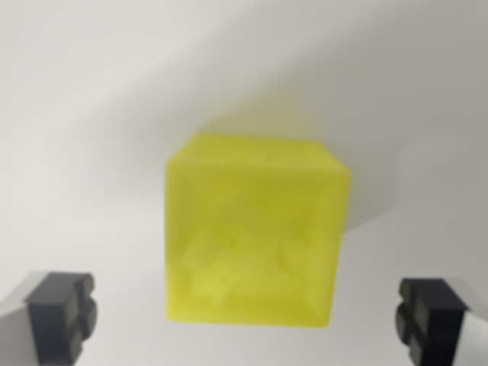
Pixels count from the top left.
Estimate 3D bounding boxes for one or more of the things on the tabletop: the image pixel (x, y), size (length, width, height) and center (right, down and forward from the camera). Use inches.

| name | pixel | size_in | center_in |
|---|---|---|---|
| yellow cube block | [254, 225] | [2.1, 2.0, 2.1] | [0.1, 0.5, 5.5] |

